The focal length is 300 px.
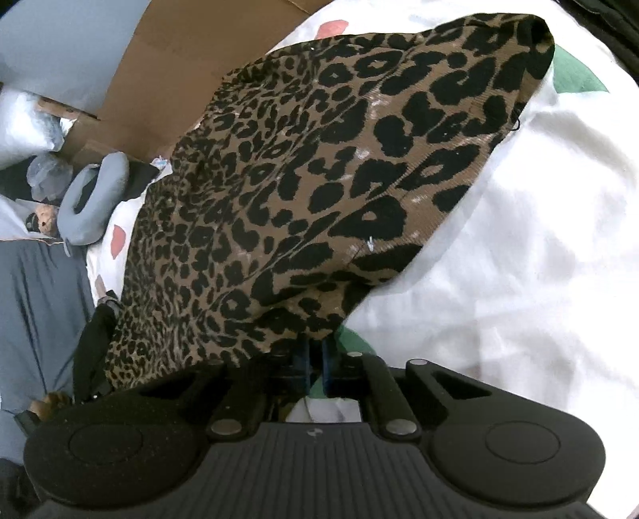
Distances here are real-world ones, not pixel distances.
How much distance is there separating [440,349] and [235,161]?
242 mm

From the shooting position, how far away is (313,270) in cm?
13.4

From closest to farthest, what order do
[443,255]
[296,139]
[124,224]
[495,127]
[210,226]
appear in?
[495,127] → [443,255] → [296,139] → [210,226] → [124,224]

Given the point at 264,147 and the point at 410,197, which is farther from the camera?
the point at 264,147

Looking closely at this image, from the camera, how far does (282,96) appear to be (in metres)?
0.232

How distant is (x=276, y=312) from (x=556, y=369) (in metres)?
0.137

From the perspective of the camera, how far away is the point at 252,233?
17.7 centimetres

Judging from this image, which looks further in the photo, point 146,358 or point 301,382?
point 146,358

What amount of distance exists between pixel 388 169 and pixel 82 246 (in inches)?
32.58

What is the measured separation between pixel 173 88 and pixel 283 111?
37.8 centimetres

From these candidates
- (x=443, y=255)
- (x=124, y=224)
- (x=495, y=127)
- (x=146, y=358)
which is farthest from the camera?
(x=124, y=224)

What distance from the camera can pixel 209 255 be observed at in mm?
217

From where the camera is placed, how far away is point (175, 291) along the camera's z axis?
25.5 cm

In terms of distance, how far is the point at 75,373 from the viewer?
0.473 meters

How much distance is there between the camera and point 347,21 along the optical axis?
8.34 inches

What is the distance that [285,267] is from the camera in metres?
0.142

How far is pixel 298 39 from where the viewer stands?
271mm

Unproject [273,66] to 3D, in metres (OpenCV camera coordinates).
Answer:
(-0.045, -0.208, 0.248)

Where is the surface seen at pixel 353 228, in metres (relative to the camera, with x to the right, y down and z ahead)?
(0.015, -0.018, 0.124)

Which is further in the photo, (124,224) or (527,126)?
(124,224)

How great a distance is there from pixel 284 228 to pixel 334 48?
0.142 meters

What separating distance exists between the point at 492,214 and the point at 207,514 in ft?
0.430

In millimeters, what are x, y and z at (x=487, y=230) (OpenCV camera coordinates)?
(70, -16, 107)
